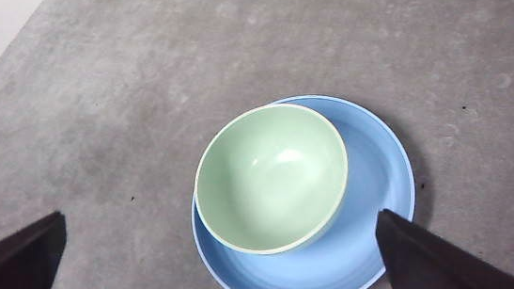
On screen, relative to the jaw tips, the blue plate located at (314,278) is lower.
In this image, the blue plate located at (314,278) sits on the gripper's right.
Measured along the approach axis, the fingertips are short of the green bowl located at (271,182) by 0.259 m.
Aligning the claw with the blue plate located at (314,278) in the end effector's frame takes 0.076 m right and 0.175 m down.
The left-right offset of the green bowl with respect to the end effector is 0.049 m right.
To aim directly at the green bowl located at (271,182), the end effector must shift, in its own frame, down.
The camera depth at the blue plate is 0.350 m.
